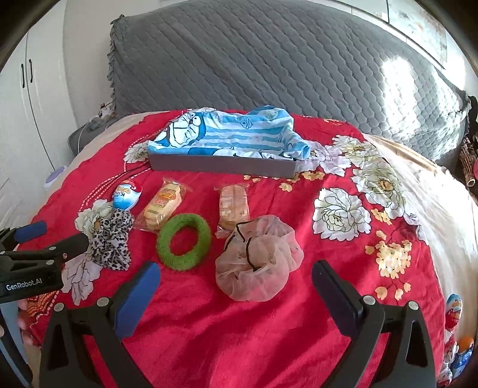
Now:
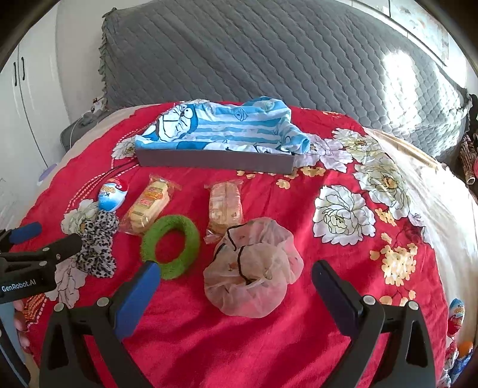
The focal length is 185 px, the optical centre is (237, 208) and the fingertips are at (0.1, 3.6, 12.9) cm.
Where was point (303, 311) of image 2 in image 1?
[303, 299]
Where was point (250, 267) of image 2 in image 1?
[256, 254]
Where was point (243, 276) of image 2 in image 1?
[251, 264]
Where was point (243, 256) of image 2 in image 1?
[250, 246]
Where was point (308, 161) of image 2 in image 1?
[309, 166]
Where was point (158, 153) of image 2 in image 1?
[169, 158]
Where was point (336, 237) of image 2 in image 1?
[334, 234]
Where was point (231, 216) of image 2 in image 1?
[240, 214]
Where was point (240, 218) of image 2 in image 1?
[248, 215]
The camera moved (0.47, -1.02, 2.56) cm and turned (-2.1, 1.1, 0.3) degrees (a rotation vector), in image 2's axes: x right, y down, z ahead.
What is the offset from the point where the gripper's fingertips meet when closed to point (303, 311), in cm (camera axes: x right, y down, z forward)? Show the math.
Match in image 1: (303, 299)
Lens distortion: too large to triangulate
Estimated depth ~ 15.2 cm
Right of the camera ~ 6.4 cm
Down from the camera ~ 10.1 cm
From the fingertips = (right, down, depth) - fingertips = (6.4, 10.1, 15.2) - (0.1, 3.6, 12.9) = (6.3, 6.5, 2.3) cm
Would closing now pinch that exact spot? no
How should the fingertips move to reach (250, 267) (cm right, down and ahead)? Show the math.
Match in image 1: (256, 254)
Lens distortion: small
Corrected for the turn = (256, 254) rotated by (2.1, -1.1, -0.3) degrees = (252, 247)
Parallax in y = 247 - 267 = -20 px
Pixels from centre = 247 - 208 = 39 px
Depth = (focal length * move down - pixels from centre * move ahead) / parallax = (185 * (-1.02) - 39 * 2.56) / (-20) = (-188.7 - 99.84) / (-20) = -288.54 / (-20) = 14.4 cm
Right of the camera ~ 1.0 cm
Down from the camera ~ 4.8 cm
From the fingertips = (right, down, depth) - fingertips = (1.0, 4.8, 14.4) - (0.1, 3.6, 12.9) = (0.9, 1.2, 1.5) cm
Would closing now pinch that exact spot? maybe
